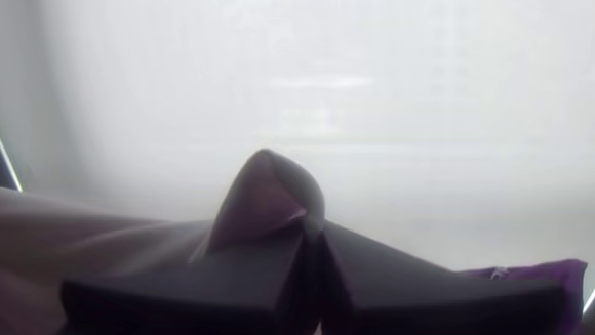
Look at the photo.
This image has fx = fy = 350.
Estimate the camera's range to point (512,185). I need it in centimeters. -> 57.6 cm
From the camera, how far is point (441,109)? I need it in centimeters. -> 53.5 cm
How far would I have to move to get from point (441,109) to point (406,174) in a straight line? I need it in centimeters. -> 13.7 cm
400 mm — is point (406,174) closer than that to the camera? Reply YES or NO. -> NO
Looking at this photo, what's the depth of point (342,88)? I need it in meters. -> 0.552 m
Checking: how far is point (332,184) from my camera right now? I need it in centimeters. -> 65.0 cm
